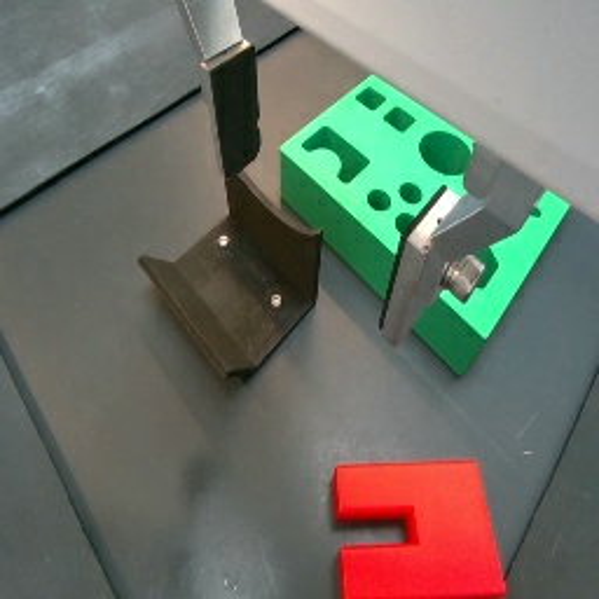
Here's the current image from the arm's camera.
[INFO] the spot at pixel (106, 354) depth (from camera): 32 centimeters.
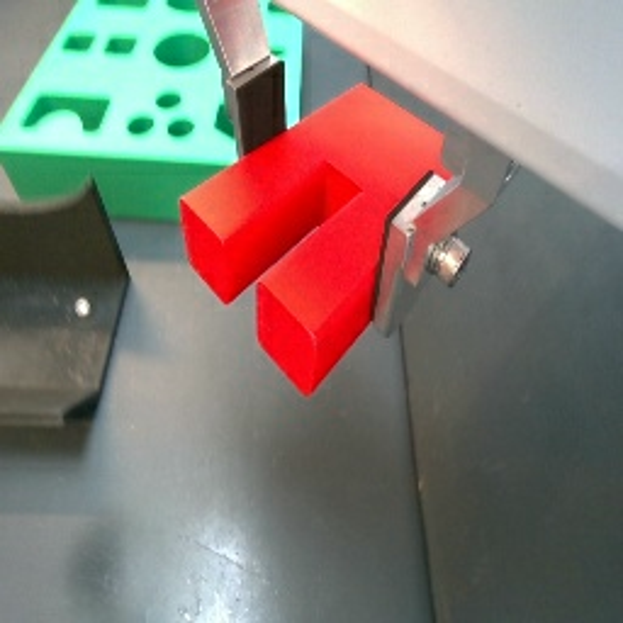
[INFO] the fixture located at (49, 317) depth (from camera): 27 centimeters.
